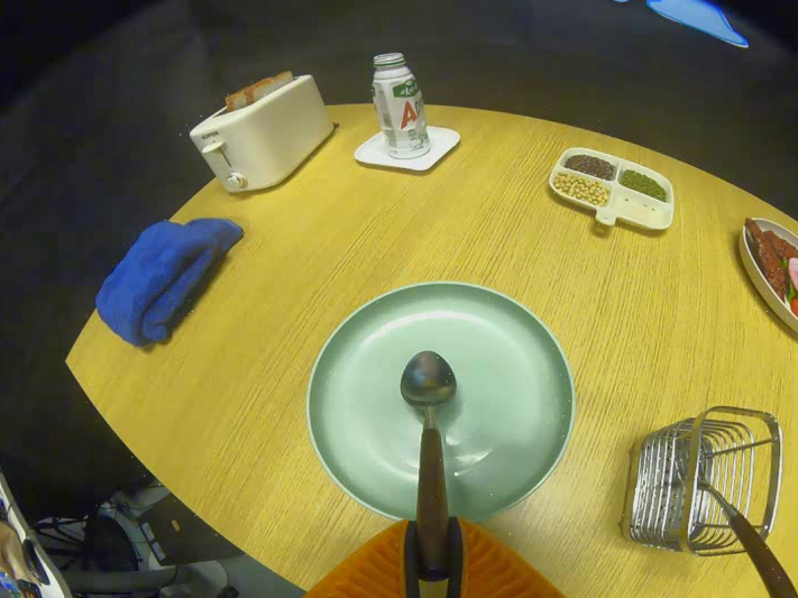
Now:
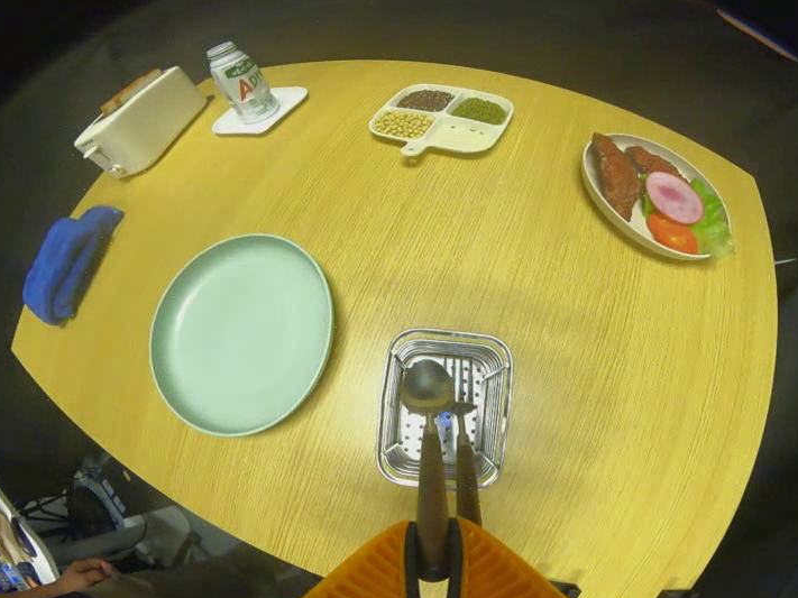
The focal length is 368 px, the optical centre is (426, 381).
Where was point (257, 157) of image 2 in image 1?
[420, 197]
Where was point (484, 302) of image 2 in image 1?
[694, 383]
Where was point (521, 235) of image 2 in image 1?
[710, 317]
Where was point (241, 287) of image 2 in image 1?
[435, 343]
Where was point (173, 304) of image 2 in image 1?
[338, 350]
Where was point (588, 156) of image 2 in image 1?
[748, 242]
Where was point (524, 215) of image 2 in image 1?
[708, 298]
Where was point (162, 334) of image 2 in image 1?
[320, 387]
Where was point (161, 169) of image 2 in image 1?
[291, 190]
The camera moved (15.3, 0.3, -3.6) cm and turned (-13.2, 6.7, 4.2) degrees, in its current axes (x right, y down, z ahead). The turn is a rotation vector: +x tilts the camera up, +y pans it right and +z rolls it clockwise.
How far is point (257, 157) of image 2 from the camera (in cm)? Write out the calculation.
In image 1: (420, 197)
Lens distortion: too large to triangulate
Depth ~ 35.8 cm
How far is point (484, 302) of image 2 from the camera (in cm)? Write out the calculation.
In image 1: (694, 383)
Lens distortion: too large to triangulate
Depth ~ 32.0 cm
